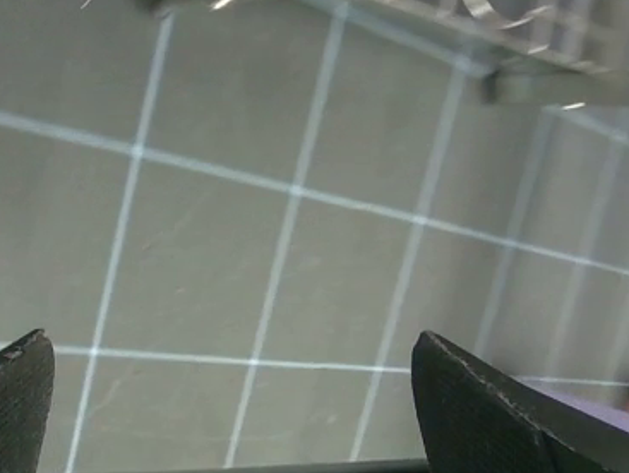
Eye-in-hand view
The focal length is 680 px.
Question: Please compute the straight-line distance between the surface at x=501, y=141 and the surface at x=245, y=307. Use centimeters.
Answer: It comes to 23.5 centimeters.

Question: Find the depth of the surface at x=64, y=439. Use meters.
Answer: Its depth is about 0.343 meters.

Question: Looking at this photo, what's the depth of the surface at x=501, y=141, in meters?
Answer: Maybe 0.509 meters.

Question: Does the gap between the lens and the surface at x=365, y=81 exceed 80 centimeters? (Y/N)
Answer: N.

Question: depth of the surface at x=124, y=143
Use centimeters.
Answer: It's roughly 33.5 centimeters from the lens.

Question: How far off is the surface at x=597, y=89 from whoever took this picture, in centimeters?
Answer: Roughly 42.7 centimeters.

